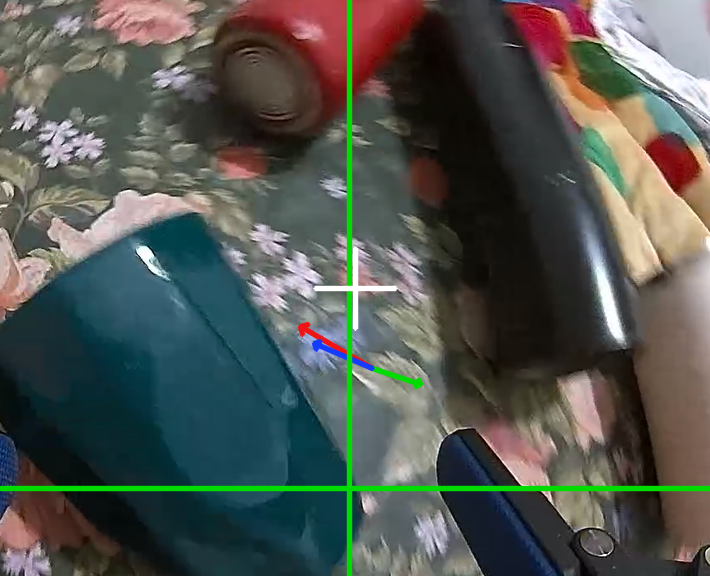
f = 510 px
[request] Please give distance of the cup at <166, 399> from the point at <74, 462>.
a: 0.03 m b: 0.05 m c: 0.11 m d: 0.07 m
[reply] a
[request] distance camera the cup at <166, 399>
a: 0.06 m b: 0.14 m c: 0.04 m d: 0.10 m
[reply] d
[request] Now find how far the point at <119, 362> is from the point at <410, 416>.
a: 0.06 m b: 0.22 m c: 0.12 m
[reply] c
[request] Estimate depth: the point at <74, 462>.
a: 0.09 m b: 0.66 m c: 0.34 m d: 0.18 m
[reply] a
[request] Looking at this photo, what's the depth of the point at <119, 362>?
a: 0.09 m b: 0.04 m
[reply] a
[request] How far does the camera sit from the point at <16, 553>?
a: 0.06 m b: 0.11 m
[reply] b
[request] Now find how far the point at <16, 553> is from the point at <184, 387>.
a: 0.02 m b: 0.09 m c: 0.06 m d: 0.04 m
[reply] b
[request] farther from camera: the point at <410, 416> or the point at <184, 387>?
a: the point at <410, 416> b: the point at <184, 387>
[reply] a
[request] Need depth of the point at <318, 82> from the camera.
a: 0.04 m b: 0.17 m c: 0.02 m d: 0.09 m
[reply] b
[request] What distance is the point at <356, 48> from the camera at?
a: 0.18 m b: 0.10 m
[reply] a
